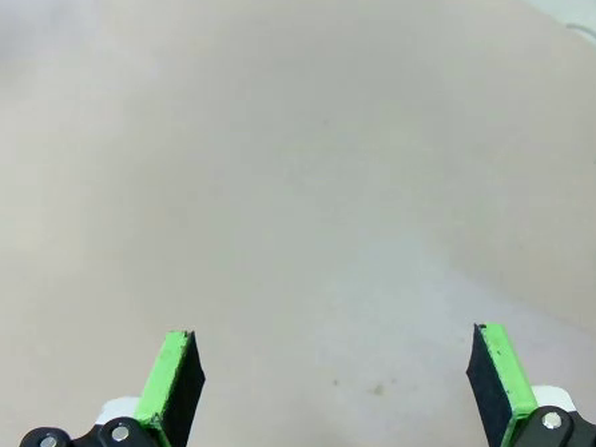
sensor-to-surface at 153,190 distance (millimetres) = 379
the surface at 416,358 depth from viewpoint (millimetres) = 275
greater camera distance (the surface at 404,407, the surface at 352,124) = surface at 352,124
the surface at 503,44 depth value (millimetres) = 350
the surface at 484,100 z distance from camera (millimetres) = 333
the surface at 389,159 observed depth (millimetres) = 334
